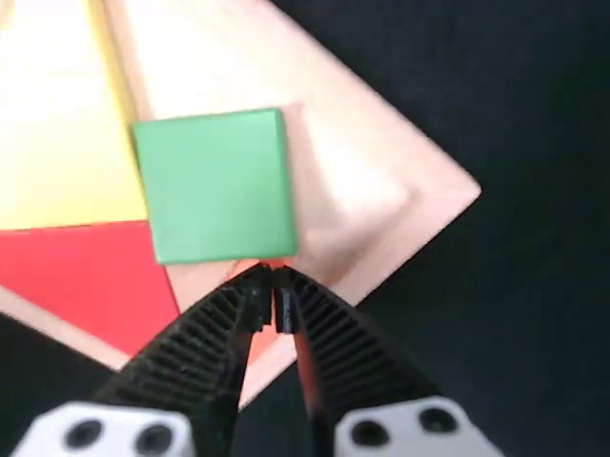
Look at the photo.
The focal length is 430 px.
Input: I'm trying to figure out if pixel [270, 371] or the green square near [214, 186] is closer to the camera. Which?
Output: The nearer one is the green square near [214, 186].
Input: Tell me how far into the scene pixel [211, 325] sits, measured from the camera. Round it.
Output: Looks like 0.10 meters.
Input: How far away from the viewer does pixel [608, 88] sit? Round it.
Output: Maybe 0.11 meters.
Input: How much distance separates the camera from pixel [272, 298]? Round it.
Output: About 0.13 meters from the camera.
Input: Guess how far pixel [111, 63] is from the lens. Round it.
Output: Maybe 0.11 meters.
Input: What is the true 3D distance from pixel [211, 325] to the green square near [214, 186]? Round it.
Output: That's roughly 0.04 meters.
